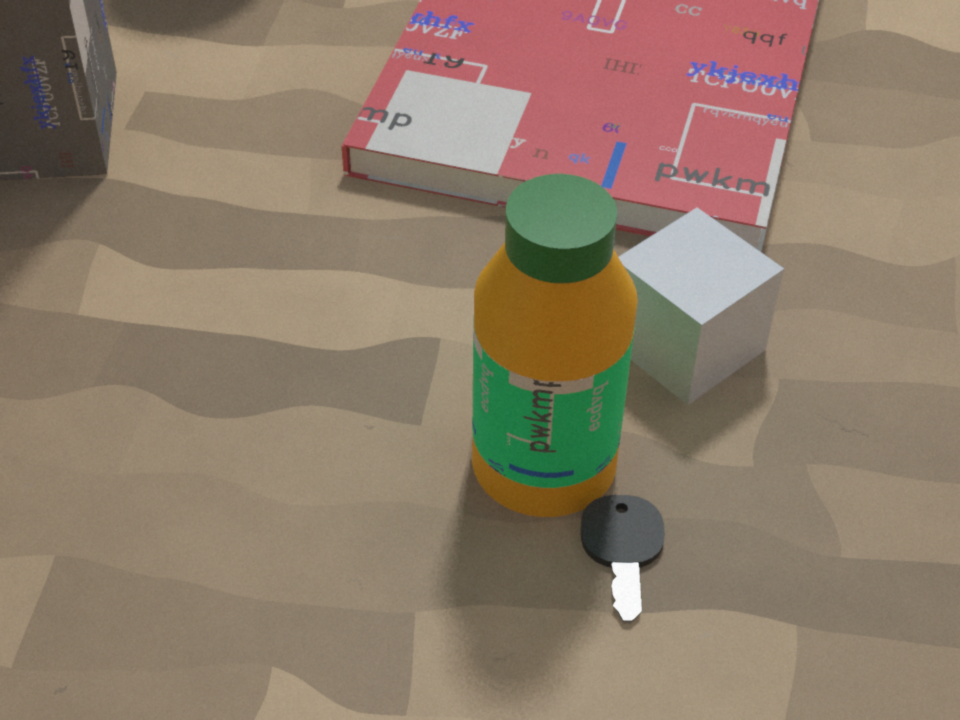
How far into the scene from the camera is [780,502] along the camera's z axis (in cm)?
47.4

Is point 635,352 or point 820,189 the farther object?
point 820,189

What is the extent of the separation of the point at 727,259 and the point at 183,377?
0.185 metres

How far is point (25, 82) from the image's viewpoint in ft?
1.772

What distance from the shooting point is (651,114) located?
0.579 m

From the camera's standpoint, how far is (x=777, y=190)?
574 mm

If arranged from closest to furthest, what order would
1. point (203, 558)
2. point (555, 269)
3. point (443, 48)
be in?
point (555, 269) → point (203, 558) → point (443, 48)

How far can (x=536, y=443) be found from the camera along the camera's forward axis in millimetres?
443

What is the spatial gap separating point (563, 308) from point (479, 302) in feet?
0.091

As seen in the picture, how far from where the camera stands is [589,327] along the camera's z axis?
41.3 cm

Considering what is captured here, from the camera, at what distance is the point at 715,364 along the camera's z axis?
497 mm

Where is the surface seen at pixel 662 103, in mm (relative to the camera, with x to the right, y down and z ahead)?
(71, -99, 584)

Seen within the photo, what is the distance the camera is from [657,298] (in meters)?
0.484

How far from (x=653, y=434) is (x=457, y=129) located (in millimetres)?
152

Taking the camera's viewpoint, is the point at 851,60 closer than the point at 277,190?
No

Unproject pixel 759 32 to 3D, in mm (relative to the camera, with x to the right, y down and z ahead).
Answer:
(114, -134, 616)

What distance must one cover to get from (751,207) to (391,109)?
14.3 cm
